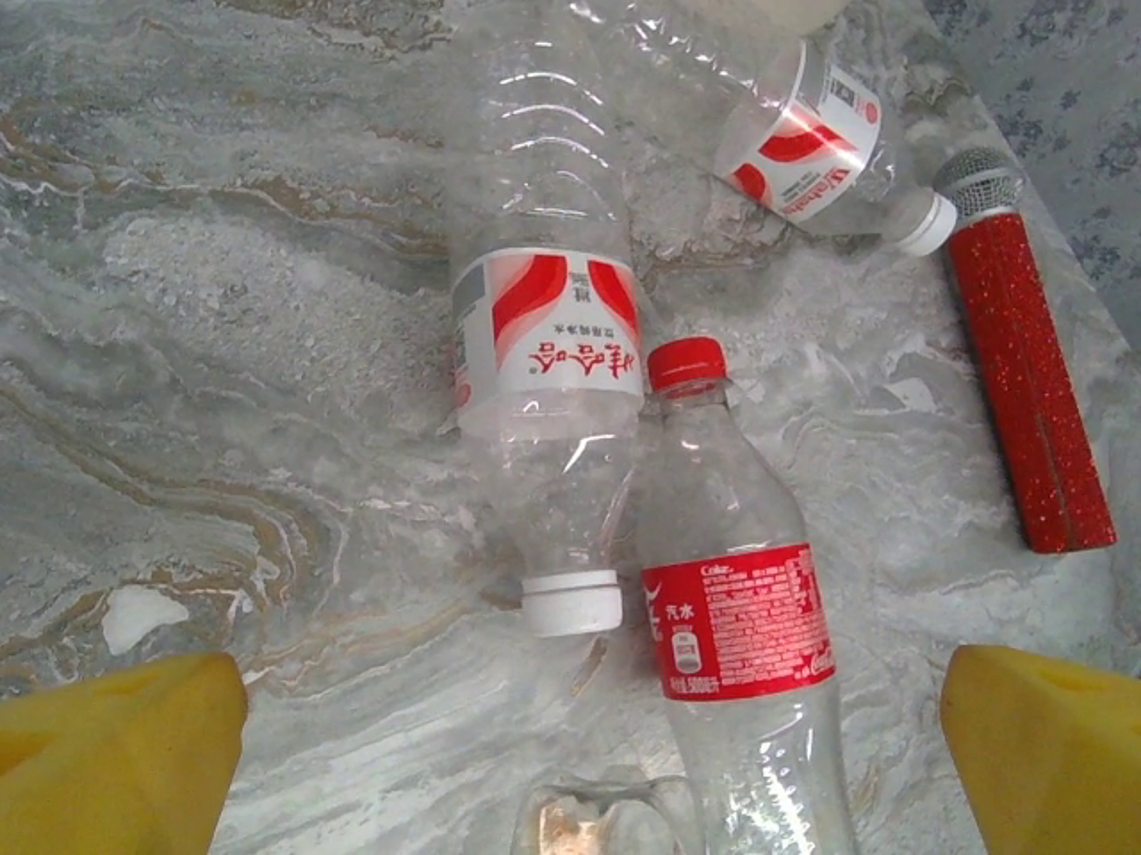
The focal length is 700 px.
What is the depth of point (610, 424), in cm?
22.0
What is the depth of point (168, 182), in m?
0.242
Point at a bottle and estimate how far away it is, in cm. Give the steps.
Position in the image: (746, 667)
Endpoints: (649, 618), (817, 586)
Span in pixels = sqrt((817 - 649)**2 + (618 - 586)**2) = 171 px
Real span ~ 5.9 cm
Depth = focal length * real span / span in pixels = 700 * 5.9 / 171 = 24.2 cm
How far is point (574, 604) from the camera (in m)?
0.215
